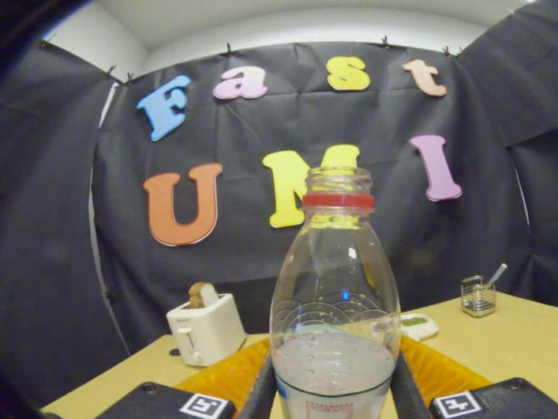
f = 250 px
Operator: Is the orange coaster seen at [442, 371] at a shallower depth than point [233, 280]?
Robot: yes
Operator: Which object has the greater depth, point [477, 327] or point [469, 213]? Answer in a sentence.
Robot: In this photo, of point [477, 327] and point [469, 213], the more distant one is point [469, 213].
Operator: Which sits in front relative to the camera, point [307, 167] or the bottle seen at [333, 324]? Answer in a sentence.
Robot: Measured from the camera, the closer of point [307, 167] and the bottle seen at [333, 324] is the bottle seen at [333, 324].
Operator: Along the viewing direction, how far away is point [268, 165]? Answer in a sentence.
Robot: The range from the camera to point [268, 165] is 87.4 centimeters.
